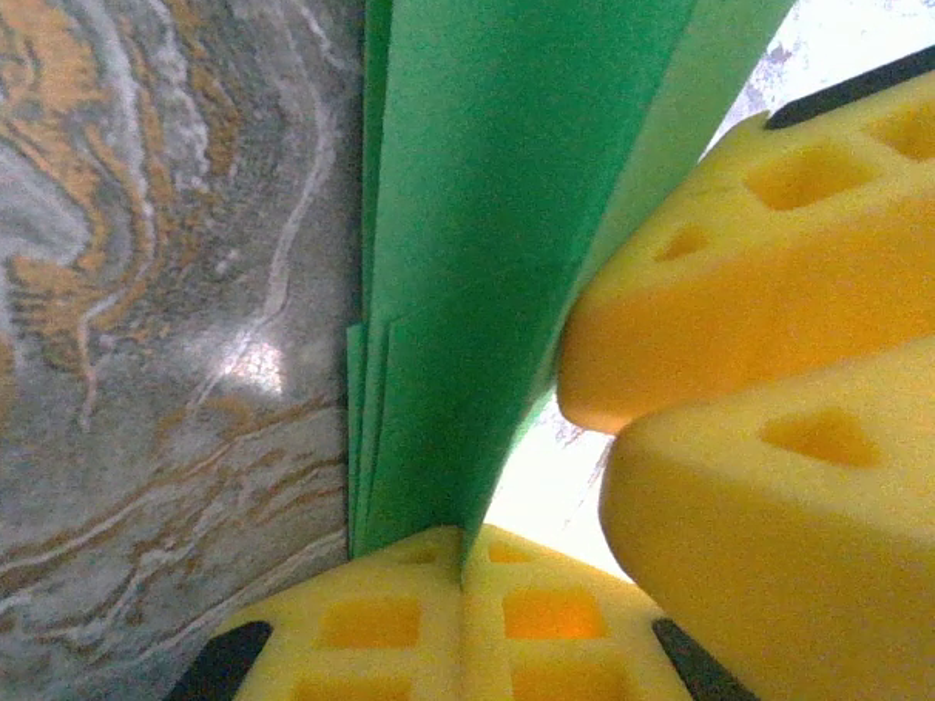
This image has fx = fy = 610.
Query: Homework: in the wrist camera image, how far above or below the gripper axis is the thin bright green paper sheet at pixel (545, 94)?
Result: 6.7 cm up.
Query: Range to the thin bright green paper sheet at pixel (545, 94)?
Result: Approx. 5.6 cm.
Query: From the jaws, how far left or right is the thin bright green paper sheet at pixel (545, 94)?
Result: 0.8 cm right.
